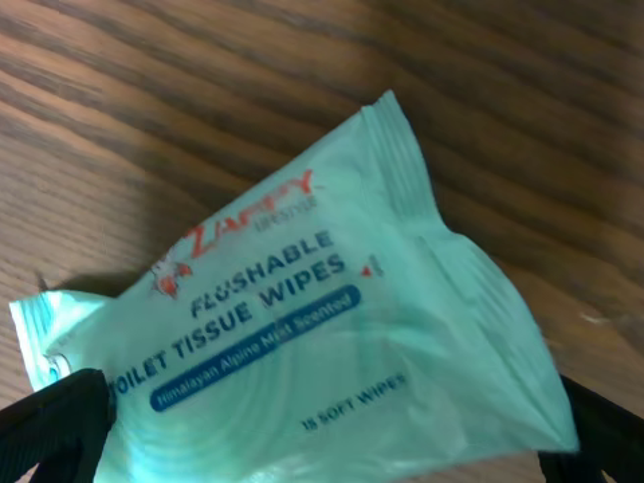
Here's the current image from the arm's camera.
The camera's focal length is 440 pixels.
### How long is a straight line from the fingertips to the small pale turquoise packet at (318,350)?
approximately 14 millimetres

